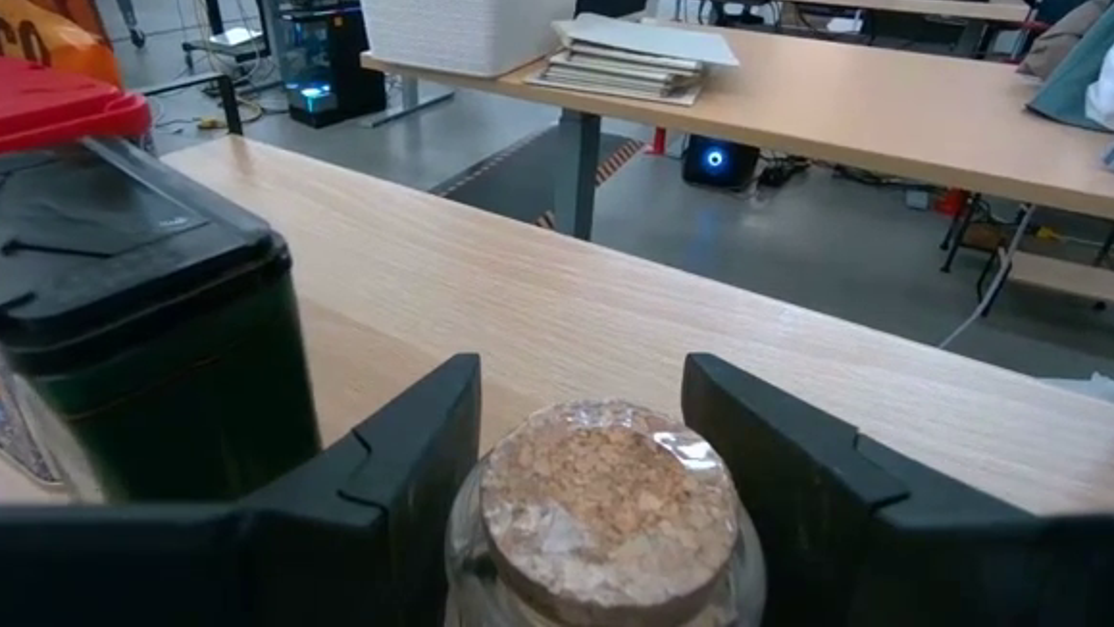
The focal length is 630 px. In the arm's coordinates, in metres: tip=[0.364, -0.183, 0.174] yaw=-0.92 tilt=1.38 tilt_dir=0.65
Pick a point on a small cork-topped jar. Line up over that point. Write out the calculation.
Small cork-topped jar: at (608, 510)
Spot straight below the gripper: (577, 543)
Offset right in the picture ≈ -0.001 m
Offset up in the picture ≈ -0.037 m (as if seen from straight overhead; perspective puts the point's pixel above the landing spot)
Picture right, in the arm's axes = (cos(yaw), sin(yaw)) = (cos(-0.92), sin(-0.92)) = (0.606, -0.796)
Picture up, in the arm's axes = (-sin(yaw), cos(yaw)) = (0.796, 0.606)
Move = offset right * picture right + offset up * picture up = -0.001 * (0.606, -0.796) + (-0.037) * (0.796, 0.606) = (-0.030, -0.022) m
Target = tip + move = (0.364, -0.183) + (-0.030, -0.022) = (0.334, -0.205) m
Distance to move = sqrt((-0.030)^2 + (-0.022)^2) = 0.037 m
Lined up to begin with (within 0.02 m)? 0.037 >= 0.02, so no
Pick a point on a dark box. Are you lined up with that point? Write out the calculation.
Dark box: at (126, 337)
Spot straight below the gripper: (577, 543)
Offset right in the picture ≈ -0.052 m
Offset up in the picture ≈ -0.031 m (as if seen from straight overhead; perspective puts the point's pixel above the landing spot)
Picture right, in the arm's axes = (cos(yaw), sin(yaw)) = (cos(-0.92), sin(-0.92)) = (0.606, -0.796)
Picture up, in the arm's axes = (-sin(yaw), cos(yaw)) = (0.796, 0.606)
Move = offset right * picture right + offset up * picture up = -0.052 * (0.606, -0.796) + (-0.031) * (0.796, 0.606) = (-0.056, 0.023) m
Target = tip + move = (0.364, -0.183) + (-0.056, 0.023) = (0.308, -0.160) m
Distance to move = sqrt((-0.056)^2 + 0.023^2) = 0.061 m
Lined up (within 0.02 m)? 0.061 >= 0.02, so no
